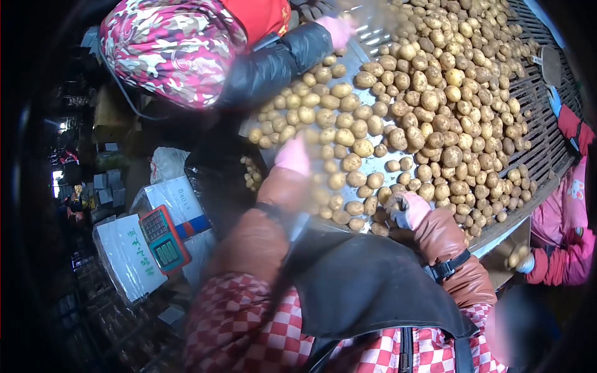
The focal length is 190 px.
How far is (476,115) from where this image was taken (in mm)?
319

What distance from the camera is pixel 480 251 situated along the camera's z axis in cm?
40.5

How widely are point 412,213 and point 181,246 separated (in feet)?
2.51

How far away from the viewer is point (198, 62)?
19.9cm

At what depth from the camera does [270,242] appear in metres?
0.34

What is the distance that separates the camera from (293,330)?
0.473 feet

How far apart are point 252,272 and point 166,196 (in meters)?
0.73

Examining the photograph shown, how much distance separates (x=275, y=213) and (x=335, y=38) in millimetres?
419

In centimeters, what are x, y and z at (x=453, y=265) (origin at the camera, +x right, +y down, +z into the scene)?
(29.6, 16.3, 28.6)

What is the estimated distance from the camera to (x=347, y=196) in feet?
1.69

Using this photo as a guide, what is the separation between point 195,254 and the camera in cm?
72.9

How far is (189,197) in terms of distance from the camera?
2.790 feet

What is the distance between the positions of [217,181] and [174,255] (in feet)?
1.28

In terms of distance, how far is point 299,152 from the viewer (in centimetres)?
44.6

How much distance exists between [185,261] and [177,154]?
78.7 centimetres

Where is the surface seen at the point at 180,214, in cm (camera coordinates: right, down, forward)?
(-61.6, 13.2, 75.2)

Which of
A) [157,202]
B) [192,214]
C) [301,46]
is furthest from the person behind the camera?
[192,214]

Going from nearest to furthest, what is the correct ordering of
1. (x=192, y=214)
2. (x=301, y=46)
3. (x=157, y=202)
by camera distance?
(x=301, y=46)
(x=157, y=202)
(x=192, y=214)

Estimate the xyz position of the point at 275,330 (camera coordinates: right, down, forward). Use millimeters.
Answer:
(-32, 135, 139)

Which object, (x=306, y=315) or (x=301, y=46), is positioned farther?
(x=301, y=46)

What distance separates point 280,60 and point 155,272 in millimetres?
1105

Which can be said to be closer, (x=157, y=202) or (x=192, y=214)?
(x=157, y=202)
